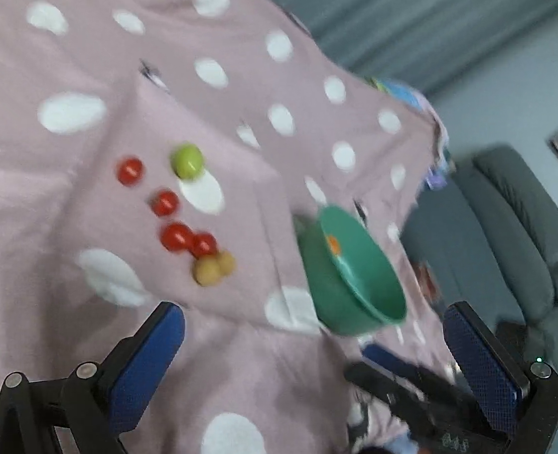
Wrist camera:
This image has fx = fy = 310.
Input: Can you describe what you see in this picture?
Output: My open gripper is over a pinkish cloth with white polka dots, where small red, green and yellowish round items lie near a green container, with a grey sofa in the blurry background.
Input: Length of the straight line joining the grey sofa @ 519,231 and the bowl @ 359,303? Tell me briefly.
Output: Straight-line distance, the grey sofa @ 519,231 to the bowl @ 359,303: 102.4 cm.
Input: Quick one: depth of the bowl @ 359,303? Answer in a sentence.
Output: Judging by eye, the bowl @ 359,303 is 34.4 cm from the camera.
Input: How far back from the lens is the grey sofa @ 519,231? Answer in a sentence.
Output: From the lens, the grey sofa @ 519,231 is about 93.4 cm away.
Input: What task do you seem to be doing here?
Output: I seem to be picking up the small round fruits or vegetables and putting them in the green container.
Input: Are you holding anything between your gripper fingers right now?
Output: No, there is nothing between my gripper fingers.
